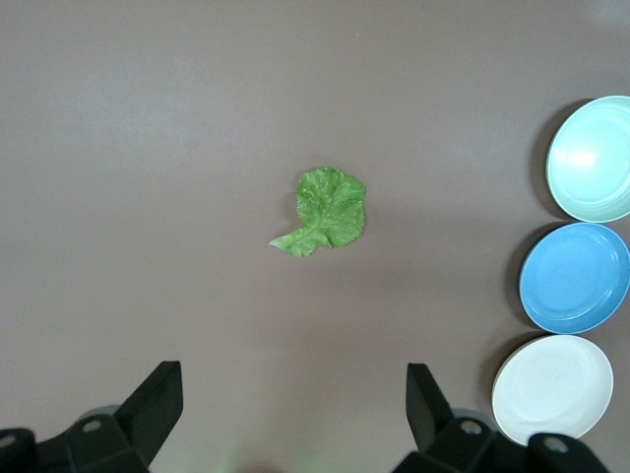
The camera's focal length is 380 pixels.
Find the depth of the point at <334, 214>. Use a full sentence. -> The distance from the camera to the point at <334, 214> is 60.1 cm.
Estimate how far from the lens the point at <193, 337> is. Use a full sentence. -> The range from the camera to the point at <193, 337> is 64.0 cm.
Depth-wise, which is further back, the point at <415, 45> or the point at <597, 418>? Use a full sentence. -> Ranking the point at <415, 45> and the point at <597, 418> by depth, the farther comes out as the point at <597, 418>.
quick q: the point at <355, 421> under 30 cm from the cam? (Y/N) -> N
Determine whether the point at <294, 281> is positioned at a distance of less than 50 cm from the camera. (Y/N) -> N
Distance, the point at <355, 421> to the point at <334, 214>? Use a full sentence. -> The real-world distance between the point at <355, 421> and the point at <334, 214> is approximately 38.5 cm.
